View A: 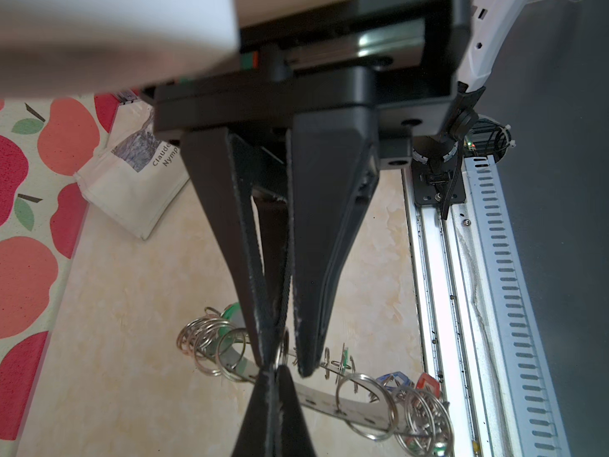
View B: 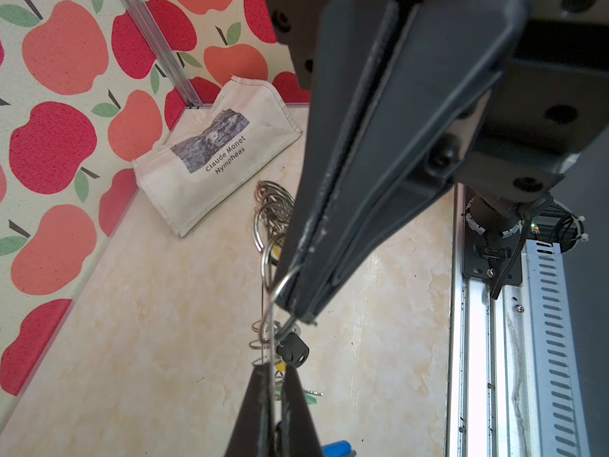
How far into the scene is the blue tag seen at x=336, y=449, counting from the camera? 14.9 inches.
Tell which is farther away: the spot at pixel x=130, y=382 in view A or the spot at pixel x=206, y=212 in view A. The spot at pixel x=130, y=382 in view A.
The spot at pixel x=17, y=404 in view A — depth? 20.1 inches.
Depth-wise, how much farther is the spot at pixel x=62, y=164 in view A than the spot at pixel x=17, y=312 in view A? 3.8 inches.
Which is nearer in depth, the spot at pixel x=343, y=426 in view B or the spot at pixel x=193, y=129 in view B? The spot at pixel x=343, y=426 in view B.
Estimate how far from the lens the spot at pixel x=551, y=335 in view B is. 15.9 inches.
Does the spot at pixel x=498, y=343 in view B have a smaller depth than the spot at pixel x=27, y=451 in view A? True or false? True.
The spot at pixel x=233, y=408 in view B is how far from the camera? 16.7 inches.
